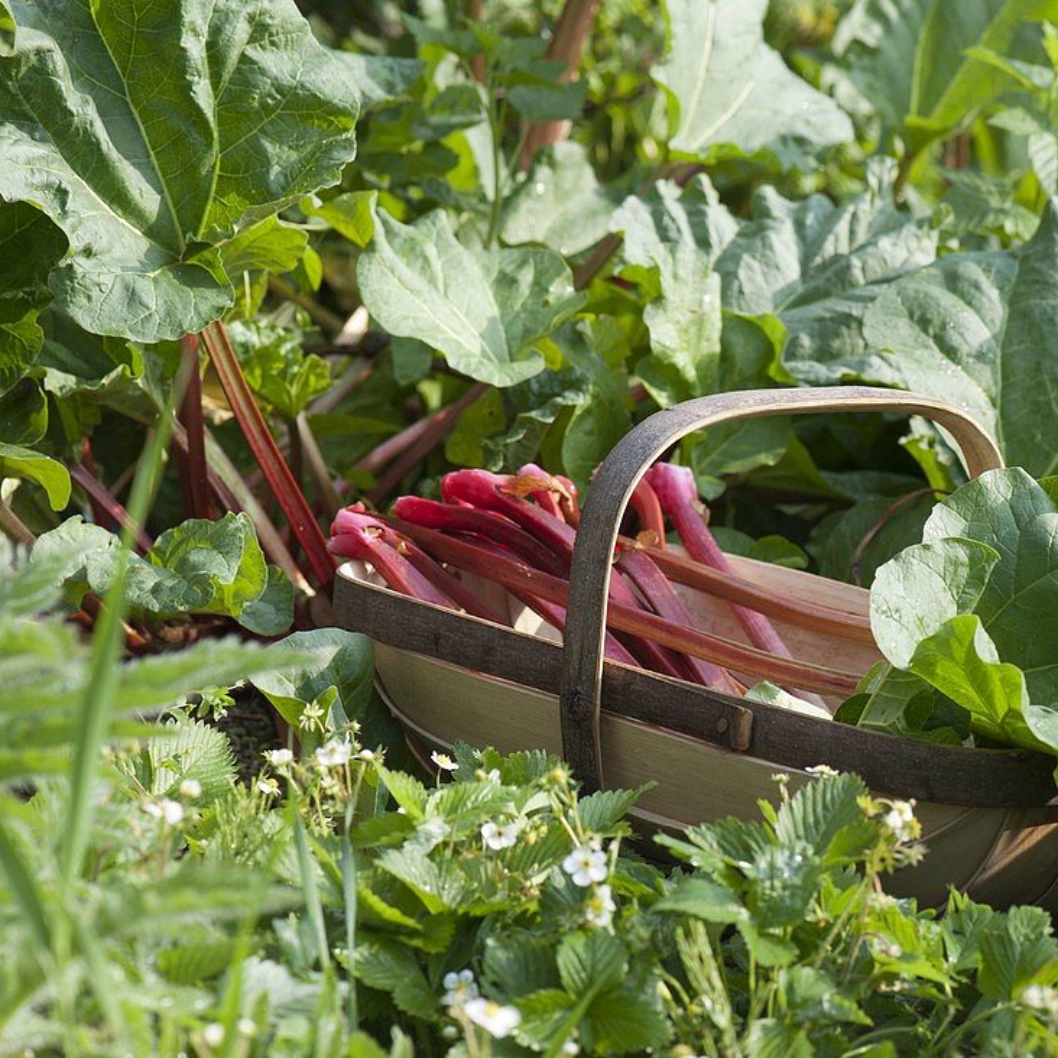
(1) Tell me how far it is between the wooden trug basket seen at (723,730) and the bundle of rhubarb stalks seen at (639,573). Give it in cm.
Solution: 19.1 centimetres
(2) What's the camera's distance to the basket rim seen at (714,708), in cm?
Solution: 119.8 centimetres
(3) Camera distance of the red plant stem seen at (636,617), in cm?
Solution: 129.5 centimetres
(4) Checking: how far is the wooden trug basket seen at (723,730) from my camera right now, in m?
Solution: 1.197 metres
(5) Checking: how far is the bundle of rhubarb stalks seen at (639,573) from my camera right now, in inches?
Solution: 53.6 inches
